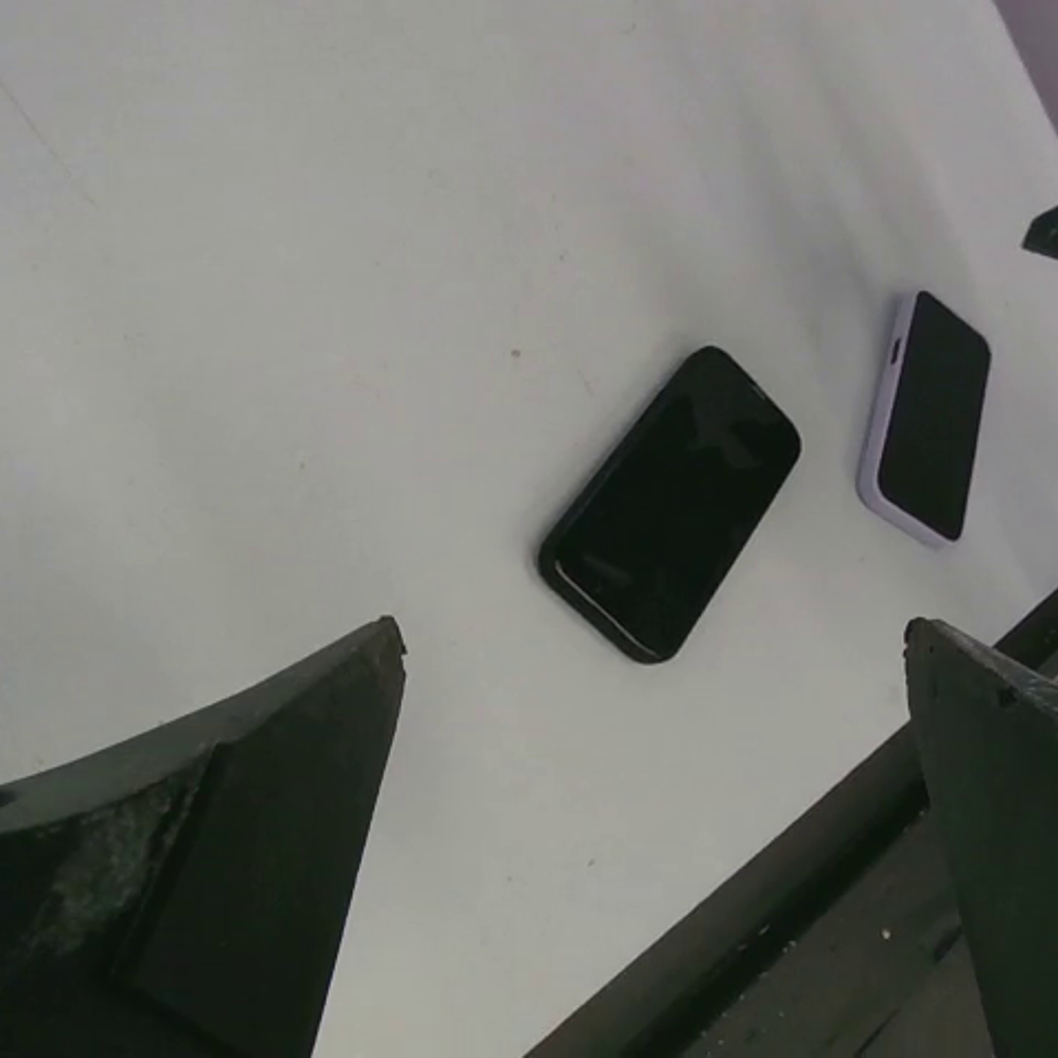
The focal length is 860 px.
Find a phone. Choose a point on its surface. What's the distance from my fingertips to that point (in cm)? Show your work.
Where the fingertips would meet: pixel (649, 638), depth ≈ 14.9 cm
Phone: pixel (640, 556), depth ≈ 37.2 cm
Forward = object depth − fingertip depth = 37.2 − 14.9 = 22.3 cm
Right of the fingertips ≈ -0.7 cm
Down from the fingertips ≈ -0.9 cm
Total distance = √(forward² + right² + down²) = √(22.3² + (-0.7)² + (-0.9)²) = 22.3 cm
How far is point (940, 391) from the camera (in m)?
0.51
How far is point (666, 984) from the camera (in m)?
0.35
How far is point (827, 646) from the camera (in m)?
0.43
